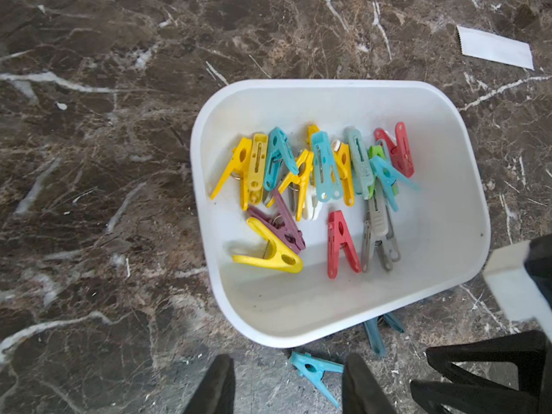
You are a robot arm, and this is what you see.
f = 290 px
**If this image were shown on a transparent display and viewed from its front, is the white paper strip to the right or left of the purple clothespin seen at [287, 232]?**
Right

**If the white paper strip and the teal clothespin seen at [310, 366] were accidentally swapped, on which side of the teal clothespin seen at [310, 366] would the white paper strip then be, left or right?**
Left

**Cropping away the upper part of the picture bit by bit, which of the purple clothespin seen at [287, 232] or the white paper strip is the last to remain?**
The purple clothespin

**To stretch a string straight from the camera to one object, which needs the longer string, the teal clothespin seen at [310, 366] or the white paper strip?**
The white paper strip

